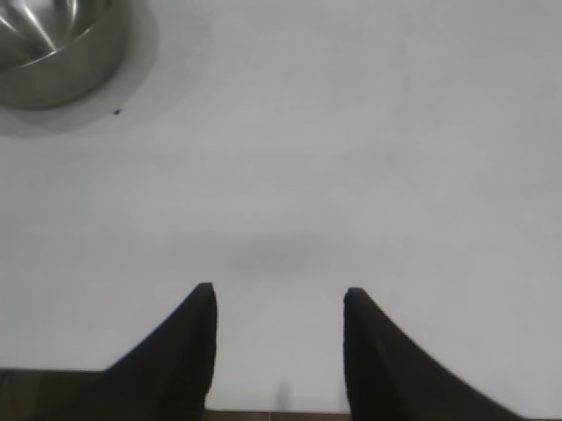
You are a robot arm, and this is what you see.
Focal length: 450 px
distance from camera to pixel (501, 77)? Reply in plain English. Relative to the camera, pixel (501, 77) sits at a depth of 40.6 cm.
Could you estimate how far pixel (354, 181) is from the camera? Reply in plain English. The distance between the lens and pixel (354, 181) is 37.0 cm.
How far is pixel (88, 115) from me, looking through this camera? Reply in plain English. The estimated depth of pixel (88, 115) from the camera is 43.0 cm.
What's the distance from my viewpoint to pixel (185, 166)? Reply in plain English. Pixel (185, 166) lies at roughly 39.3 cm from the camera.
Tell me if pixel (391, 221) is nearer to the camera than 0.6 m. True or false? True
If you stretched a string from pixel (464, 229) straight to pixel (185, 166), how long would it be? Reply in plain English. Measured point to point, pixel (464, 229) and pixel (185, 166) are 23.4 cm apart.
